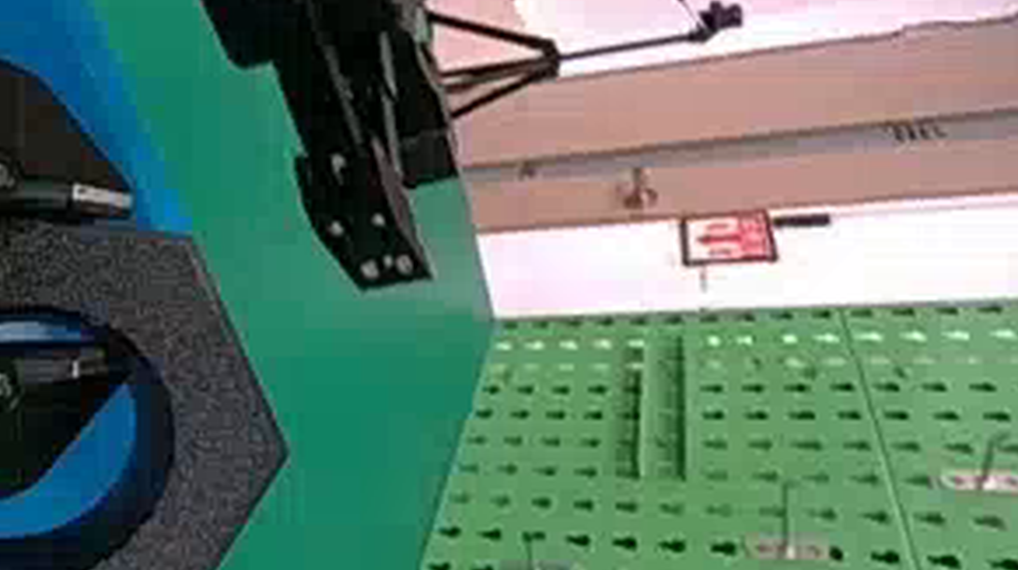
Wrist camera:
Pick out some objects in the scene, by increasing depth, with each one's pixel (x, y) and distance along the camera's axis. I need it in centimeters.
- metal pegboard hook: [785, 547]; 76.3 cm
- red and white sign: [725, 239]; 144.7 cm

